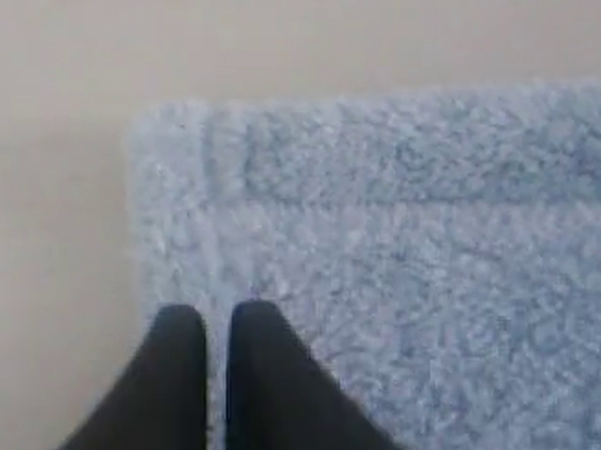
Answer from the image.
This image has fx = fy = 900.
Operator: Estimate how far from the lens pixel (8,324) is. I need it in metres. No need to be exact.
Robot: 0.15
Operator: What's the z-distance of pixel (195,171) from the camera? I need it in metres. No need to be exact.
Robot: 0.15
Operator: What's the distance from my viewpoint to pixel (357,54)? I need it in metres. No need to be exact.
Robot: 0.15
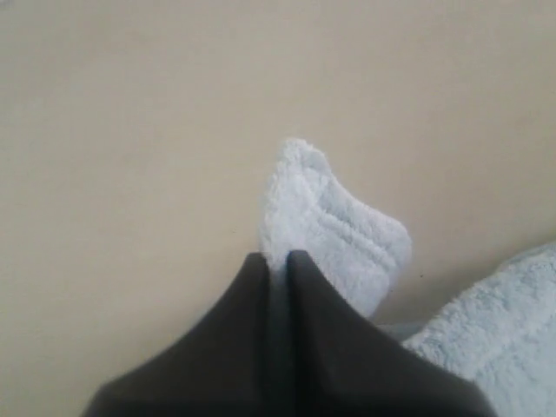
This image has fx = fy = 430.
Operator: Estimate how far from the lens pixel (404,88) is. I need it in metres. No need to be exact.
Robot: 0.34
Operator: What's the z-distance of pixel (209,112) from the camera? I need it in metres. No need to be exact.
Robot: 0.37
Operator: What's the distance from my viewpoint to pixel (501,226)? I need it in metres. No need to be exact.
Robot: 0.31
